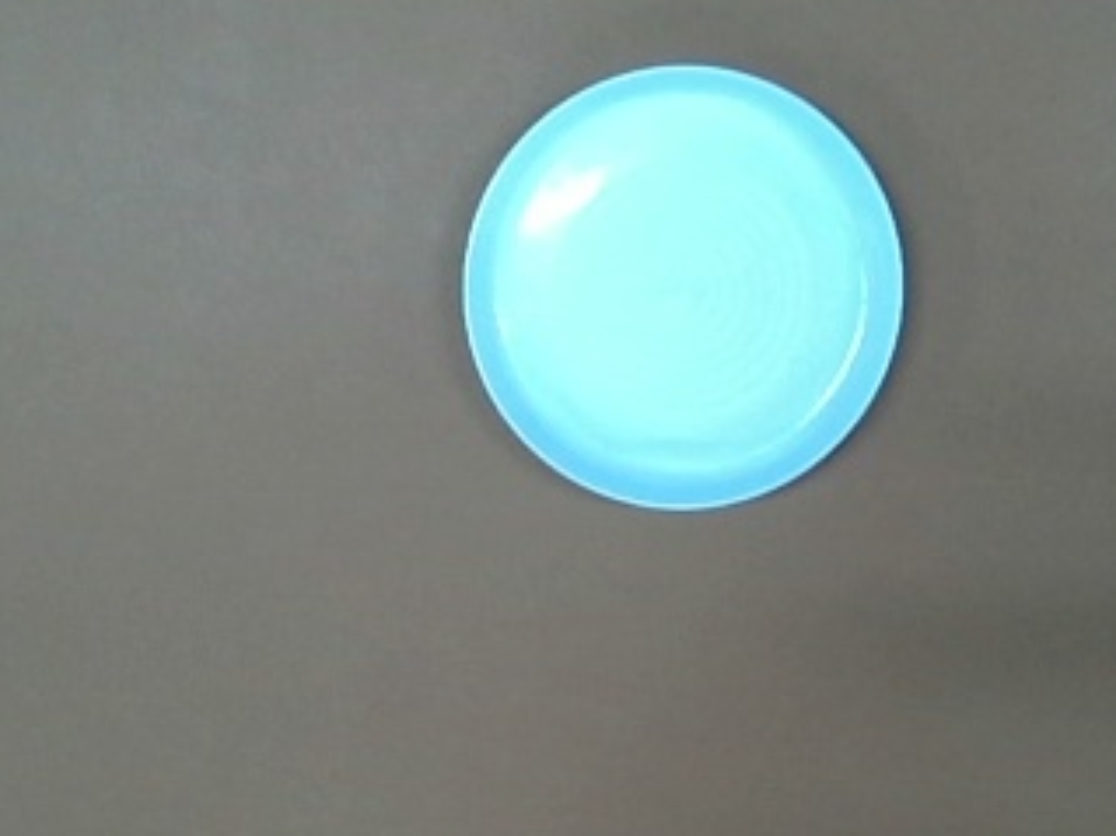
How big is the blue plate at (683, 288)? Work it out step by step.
Physical size ≈ 18.5 cm
Opposite edges: (683, 68), (683, 508)
Size in pixels = 508 − 68 = 440 px
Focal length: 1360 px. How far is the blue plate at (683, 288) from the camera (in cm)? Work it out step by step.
Distance = focal length × physical size ÷ size in pixels = 1360 × 18.5 ÷ 440 = 57.2 cm
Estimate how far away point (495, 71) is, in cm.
58.0
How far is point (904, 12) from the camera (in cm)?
56.3
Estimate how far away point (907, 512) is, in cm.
60.0
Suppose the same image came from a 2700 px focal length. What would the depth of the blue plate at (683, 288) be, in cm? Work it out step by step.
Distance = focal length × physical size ÷ size in pixels = 2700 × 18.5 ÷ 440 = 113.5 cm
